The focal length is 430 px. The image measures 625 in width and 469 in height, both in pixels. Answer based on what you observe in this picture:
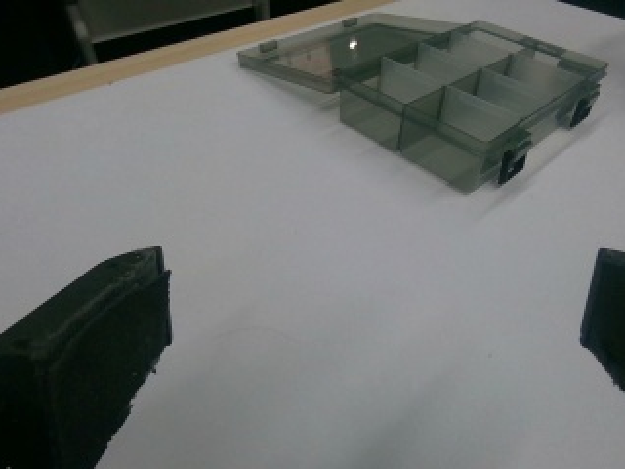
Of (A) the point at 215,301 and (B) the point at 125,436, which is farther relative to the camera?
(A) the point at 215,301

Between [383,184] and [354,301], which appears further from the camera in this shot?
[383,184]

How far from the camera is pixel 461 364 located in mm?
198

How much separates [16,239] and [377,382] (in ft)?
0.721

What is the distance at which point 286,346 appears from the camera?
0.206 m

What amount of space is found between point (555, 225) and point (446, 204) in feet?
0.233

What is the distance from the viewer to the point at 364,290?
229 mm

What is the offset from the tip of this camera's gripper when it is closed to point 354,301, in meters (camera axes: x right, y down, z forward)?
(0.006, 0.028, 0.111)

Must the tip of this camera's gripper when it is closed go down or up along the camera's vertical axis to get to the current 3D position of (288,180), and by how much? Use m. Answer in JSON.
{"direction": "up", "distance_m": 0.044}

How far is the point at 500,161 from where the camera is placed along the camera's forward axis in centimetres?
27.9

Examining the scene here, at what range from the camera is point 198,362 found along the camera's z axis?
0.657 ft

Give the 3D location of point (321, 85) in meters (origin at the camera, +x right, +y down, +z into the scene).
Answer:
(0.008, -0.121, 0.343)

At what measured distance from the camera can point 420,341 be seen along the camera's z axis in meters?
0.207

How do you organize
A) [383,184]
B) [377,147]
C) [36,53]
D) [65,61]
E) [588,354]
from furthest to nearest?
[65,61] → [36,53] → [377,147] → [383,184] → [588,354]

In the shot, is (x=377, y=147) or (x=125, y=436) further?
(x=377, y=147)

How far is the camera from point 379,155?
0.315m

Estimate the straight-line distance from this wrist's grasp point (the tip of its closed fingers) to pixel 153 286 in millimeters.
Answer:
56

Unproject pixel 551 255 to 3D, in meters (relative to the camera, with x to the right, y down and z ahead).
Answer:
(0.145, 0.012, 0.247)

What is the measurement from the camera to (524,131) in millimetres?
274

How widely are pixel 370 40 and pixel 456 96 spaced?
0.659 feet

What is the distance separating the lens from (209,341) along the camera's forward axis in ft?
0.683

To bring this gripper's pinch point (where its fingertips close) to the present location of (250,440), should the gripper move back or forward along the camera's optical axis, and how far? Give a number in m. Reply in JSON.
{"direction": "forward", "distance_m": 0.063}

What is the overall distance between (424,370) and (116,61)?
400mm

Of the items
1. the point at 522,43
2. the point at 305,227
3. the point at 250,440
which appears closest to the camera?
the point at 250,440

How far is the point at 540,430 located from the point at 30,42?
168.3 centimetres

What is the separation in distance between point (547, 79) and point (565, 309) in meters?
0.213

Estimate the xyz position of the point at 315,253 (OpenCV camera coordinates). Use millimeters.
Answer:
(2, 11, 247)
